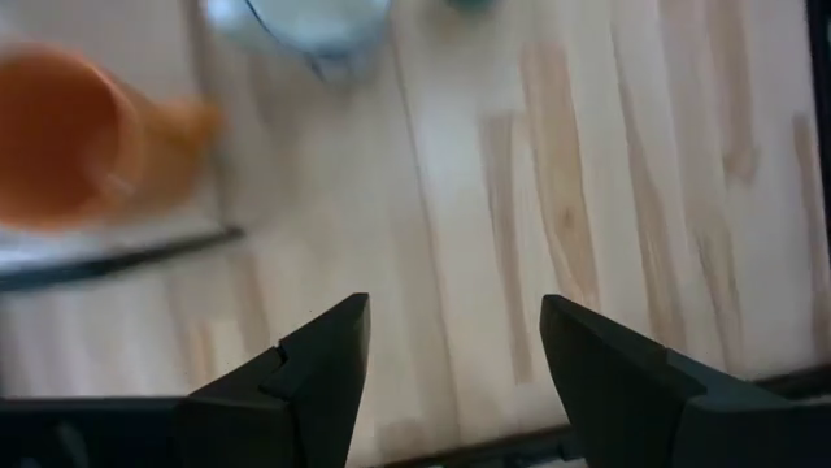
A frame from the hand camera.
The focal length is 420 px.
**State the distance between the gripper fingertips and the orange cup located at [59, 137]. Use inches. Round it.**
About 11 inches straight-line.

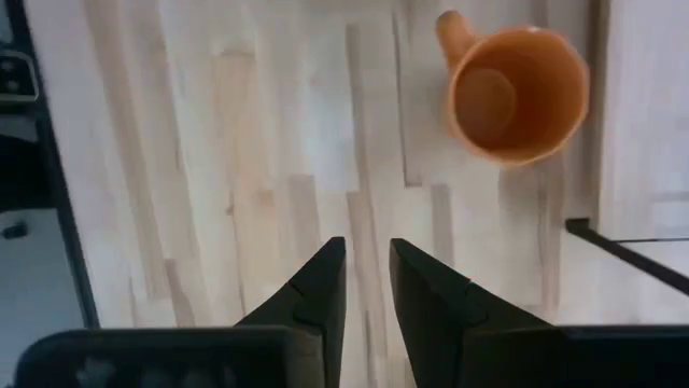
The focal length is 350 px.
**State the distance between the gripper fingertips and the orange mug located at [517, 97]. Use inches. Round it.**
About 10 inches straight-line.

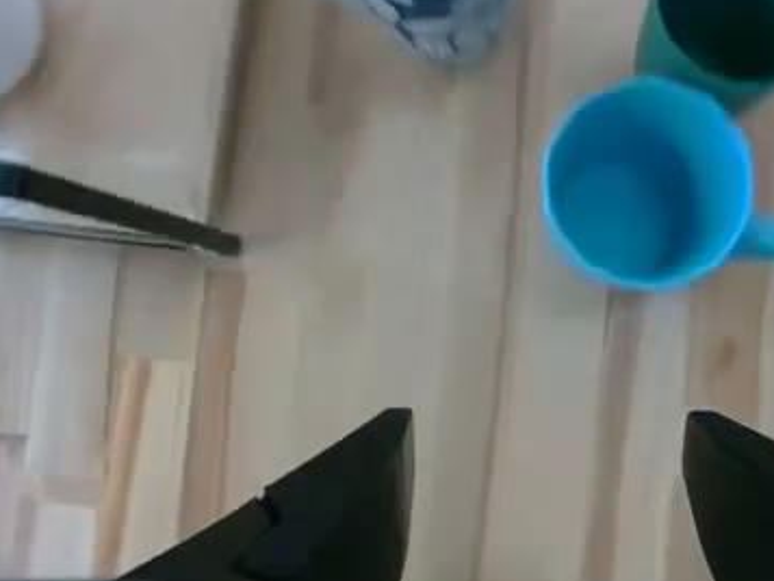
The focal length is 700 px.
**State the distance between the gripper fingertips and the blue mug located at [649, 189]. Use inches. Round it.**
About 12 inches straight-line.

